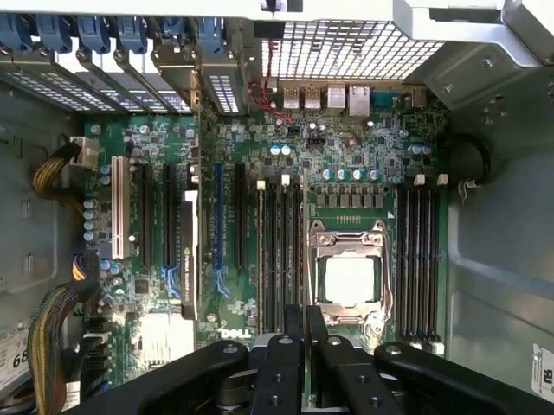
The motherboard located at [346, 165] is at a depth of 30.2 cm.
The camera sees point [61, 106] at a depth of 26.7 cm.
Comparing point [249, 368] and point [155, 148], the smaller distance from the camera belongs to point [249, 368].
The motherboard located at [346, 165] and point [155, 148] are 16.8 cm apart.
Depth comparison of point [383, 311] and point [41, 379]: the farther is point [383, 311].
